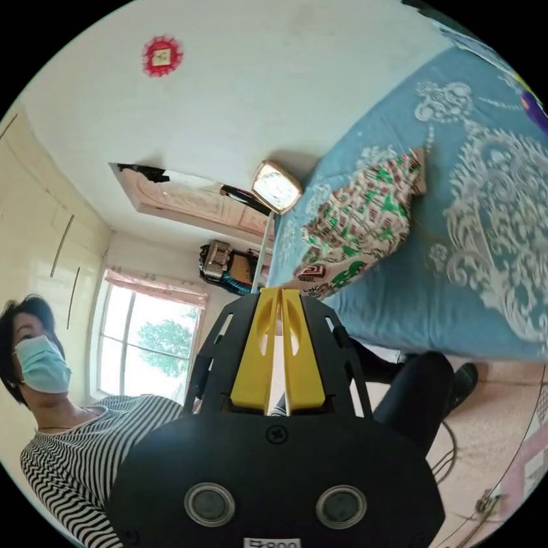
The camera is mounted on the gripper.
Tell me if the point at (234, 400) is nearer to the camera than 0.04 meters. Answer yes or no.
=> no
How far does the point at (135, 294) lie from the point of view of this shot, in metres? Round it.
=> In this image, the depth of the point at (135, 294) is roughly 3.1 meters.
At what distance from the camera does the point at (253, 223) appear, in metres? Round it.
=> The point at (253, 223) is at a depth of 2.2 meters.
In this image, which is closer: the point at (205, 265) or the point at (131, 333)?
=> Looking at the point at (205, 265) and the point at (131, 333), what sits nearer the lens is the point at (205, 265).
Depth to the point at (227, 268), please. Measure in metres. Round it.
=> The z-distance from the camera to the point at (227, 268) is 2.6 meters.
Depth to the point at (212, 234), please. Measure in metres. Round it.
=> From the lens, the point at (212, 234) is about 2.5 meters away.
